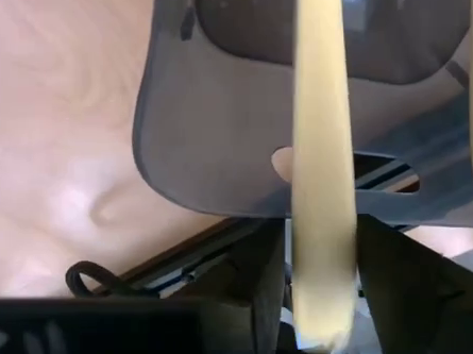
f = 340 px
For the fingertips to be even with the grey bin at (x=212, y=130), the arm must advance 8 cm.
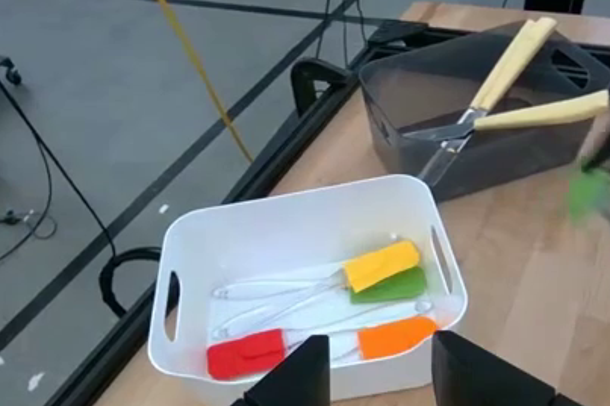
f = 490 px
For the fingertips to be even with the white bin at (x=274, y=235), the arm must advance 28 cm.
